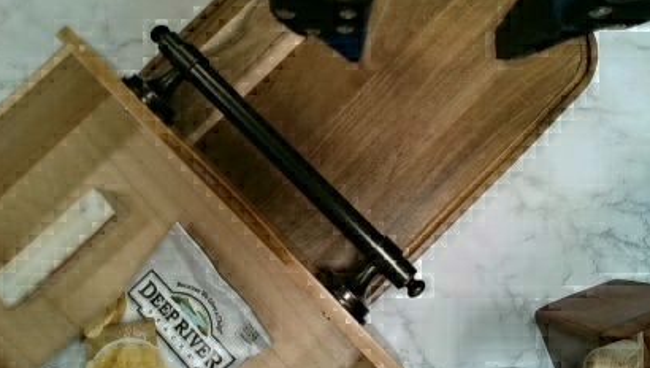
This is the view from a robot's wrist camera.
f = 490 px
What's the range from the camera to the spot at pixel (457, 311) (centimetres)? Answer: Maybe 45.0 cm.
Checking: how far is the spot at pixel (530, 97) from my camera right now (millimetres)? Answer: It's roughly 455 mm from the lens.
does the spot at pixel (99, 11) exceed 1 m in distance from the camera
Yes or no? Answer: no
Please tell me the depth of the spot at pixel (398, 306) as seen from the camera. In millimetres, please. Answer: 452 mm or so.
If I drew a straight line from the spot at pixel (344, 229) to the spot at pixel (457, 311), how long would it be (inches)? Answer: About 6.0 in apart.
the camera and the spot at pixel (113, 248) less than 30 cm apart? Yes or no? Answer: no
